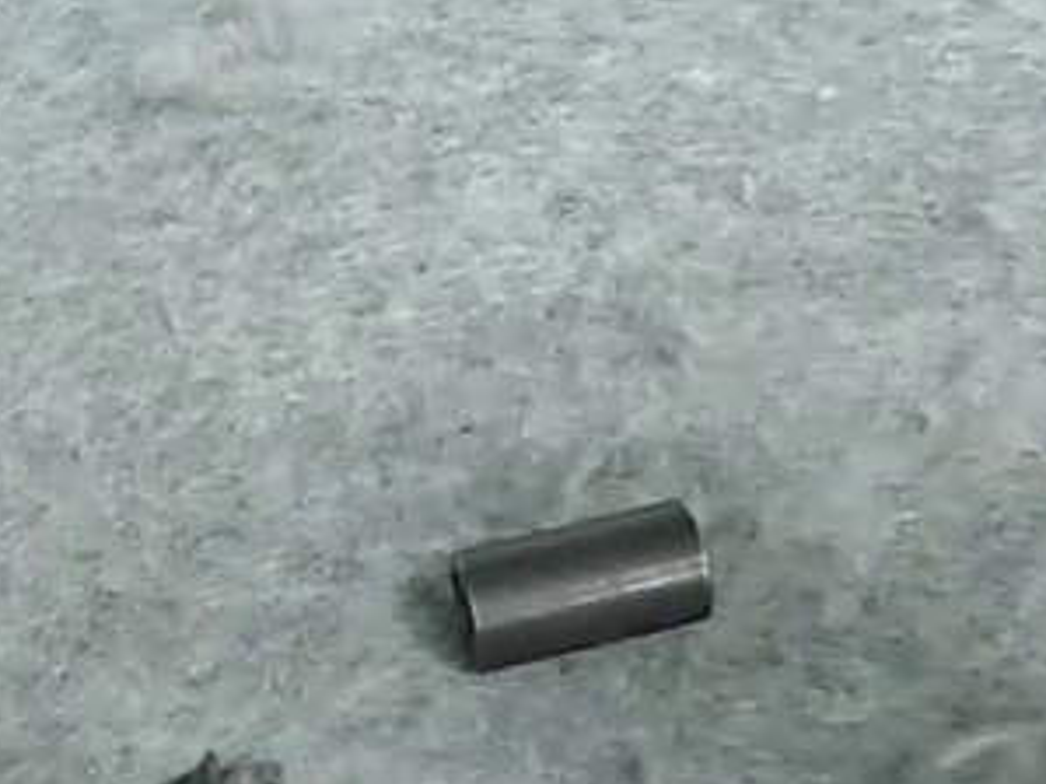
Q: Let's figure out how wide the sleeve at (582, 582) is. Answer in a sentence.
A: The sleeve at (582, 582) is approximately 1.7 centimetres in width.
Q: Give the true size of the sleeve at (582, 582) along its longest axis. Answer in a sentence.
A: Along its longest axis, the sleeve at (582, 582) measures 3.5 centimetres.
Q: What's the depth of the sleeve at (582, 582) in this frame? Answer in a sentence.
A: The sleeve at (582, 582) sits 21.7 centimetres from the camera.
